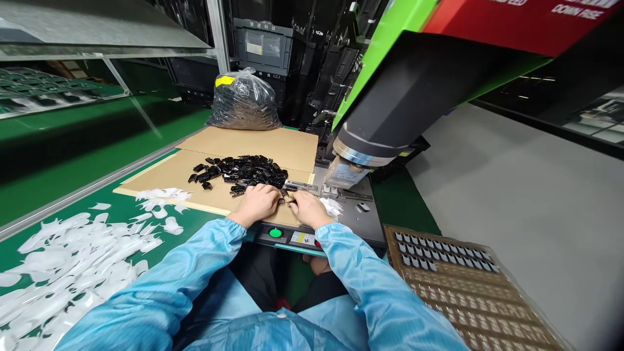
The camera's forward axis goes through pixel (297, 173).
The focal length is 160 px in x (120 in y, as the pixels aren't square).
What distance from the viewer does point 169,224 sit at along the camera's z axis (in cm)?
40.0

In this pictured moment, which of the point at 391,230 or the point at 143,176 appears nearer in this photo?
the point at 143,176

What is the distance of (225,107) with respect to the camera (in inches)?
28.29

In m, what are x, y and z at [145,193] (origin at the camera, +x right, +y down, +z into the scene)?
(-0.447, 0.077, 0.458)

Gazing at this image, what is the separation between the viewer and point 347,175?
0.428 meters

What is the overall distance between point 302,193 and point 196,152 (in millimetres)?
501

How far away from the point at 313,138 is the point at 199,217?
2.508 feet

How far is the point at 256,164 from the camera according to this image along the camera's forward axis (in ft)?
2.009

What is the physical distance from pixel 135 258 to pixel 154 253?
0.029 m

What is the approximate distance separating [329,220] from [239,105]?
28.50 inches

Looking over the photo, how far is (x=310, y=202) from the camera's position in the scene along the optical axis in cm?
44.2

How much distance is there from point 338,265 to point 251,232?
274 mm

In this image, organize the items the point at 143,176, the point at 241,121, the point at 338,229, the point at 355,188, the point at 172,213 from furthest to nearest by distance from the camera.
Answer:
1. the point at 241,121
2. the point at 355,188
3. the point at 143,176
4. the point at 172,213
5. the point at 338,229

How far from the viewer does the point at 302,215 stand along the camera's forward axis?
42.3 cm

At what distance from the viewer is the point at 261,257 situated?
49.7cm

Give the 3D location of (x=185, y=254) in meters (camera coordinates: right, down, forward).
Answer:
(-0.201, 0.193, 0.280)

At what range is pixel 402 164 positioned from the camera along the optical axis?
1.796 metres

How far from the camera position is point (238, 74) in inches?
25.89

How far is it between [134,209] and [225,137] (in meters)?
0.504

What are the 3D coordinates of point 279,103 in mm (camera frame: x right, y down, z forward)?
(-155, -805, 1336)

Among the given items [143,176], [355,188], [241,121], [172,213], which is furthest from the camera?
[241,121]

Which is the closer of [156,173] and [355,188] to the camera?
[156,173]
